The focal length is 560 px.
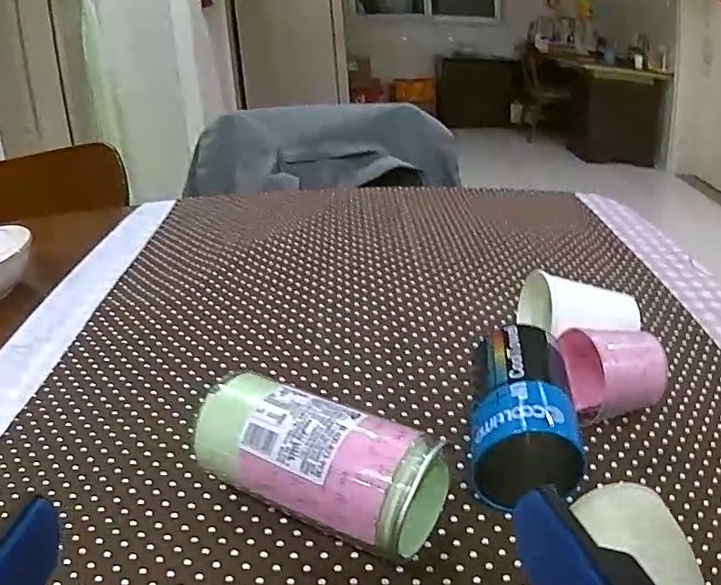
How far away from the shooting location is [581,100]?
12.084 feet

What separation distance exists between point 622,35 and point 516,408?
473.7 cm

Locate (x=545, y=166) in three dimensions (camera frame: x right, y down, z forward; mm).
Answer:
(1251, -845, 3559)

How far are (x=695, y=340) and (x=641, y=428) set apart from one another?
15.1cm

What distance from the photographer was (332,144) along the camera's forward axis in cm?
102.1

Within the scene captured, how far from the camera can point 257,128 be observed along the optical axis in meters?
1.01

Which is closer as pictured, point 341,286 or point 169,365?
point 169,365

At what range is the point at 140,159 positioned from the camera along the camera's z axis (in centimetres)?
228.0

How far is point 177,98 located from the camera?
7.233ft

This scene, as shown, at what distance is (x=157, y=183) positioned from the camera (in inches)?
92.70

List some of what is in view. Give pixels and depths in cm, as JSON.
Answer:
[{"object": "grey-covered chair", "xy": [325, 153], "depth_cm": 101.8}]

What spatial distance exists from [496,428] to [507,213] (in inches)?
19.21

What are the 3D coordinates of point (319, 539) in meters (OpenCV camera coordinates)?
(-0.020, 0.133, 0.282)

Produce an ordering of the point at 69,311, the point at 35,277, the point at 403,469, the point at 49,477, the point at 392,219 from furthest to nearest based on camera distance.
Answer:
the point at 392,219
the point at 35,277
the point at 69,311
the point at 49,477
the point at 403,469

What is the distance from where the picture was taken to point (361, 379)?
412 mm

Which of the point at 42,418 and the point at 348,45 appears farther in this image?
the point at 348,45

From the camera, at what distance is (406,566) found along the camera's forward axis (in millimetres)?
267

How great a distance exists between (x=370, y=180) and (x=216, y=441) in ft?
2.57
